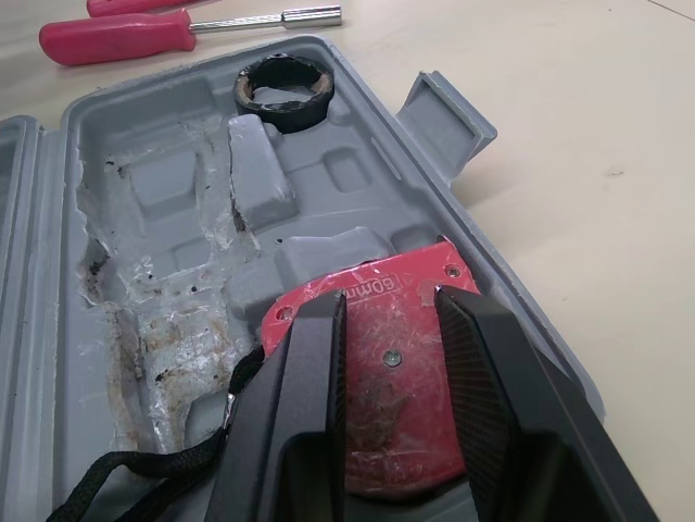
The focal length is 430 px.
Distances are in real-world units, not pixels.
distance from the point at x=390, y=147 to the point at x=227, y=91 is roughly 9.0cm
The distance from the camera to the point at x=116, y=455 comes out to 9.5cm.
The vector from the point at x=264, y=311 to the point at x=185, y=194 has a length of 7.4cm.
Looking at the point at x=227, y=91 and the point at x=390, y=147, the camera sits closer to the point at x=390, y=147.
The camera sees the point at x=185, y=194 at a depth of 17.2cm.
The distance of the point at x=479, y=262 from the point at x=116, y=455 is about 10.5cm.
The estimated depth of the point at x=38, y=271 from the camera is 13.9cm.
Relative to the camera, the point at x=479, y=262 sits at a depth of 12.6cm.
